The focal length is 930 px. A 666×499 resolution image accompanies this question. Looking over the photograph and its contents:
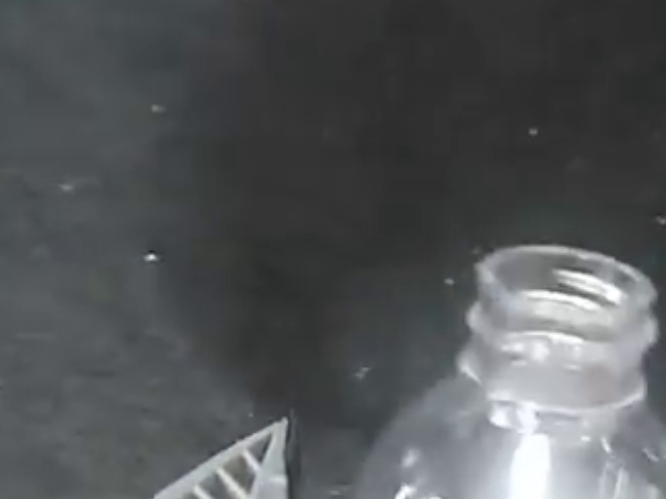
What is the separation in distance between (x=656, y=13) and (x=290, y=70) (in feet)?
0.141

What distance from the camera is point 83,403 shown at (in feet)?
0.434

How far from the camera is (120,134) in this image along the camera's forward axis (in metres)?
0.119

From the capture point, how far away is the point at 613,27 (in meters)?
0.109

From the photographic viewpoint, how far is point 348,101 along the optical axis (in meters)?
0.115

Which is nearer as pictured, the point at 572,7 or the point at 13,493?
the point at 572,7

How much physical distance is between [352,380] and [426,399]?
0.012 meters

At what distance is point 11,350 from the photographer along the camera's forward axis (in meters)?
0.131

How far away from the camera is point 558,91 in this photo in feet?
0.367

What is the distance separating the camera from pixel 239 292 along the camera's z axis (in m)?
0.125

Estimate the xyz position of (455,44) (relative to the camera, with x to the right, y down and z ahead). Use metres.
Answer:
(0.014, -0.024, 0.111)

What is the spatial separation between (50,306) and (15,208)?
1.4 cm

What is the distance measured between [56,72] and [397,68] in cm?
4.1

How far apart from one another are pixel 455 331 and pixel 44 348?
56 mm

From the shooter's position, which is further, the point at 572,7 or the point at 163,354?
the point at 163,354

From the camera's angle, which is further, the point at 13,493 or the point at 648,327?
the point at 13,493

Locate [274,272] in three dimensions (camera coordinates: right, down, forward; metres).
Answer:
(-0.008, 0.003, 0.123)

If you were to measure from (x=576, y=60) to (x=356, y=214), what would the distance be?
32 mm

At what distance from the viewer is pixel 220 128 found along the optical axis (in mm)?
117

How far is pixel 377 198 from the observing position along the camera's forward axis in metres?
0.118

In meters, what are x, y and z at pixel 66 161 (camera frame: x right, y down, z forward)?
(-0.033, -0.011, 0.121)
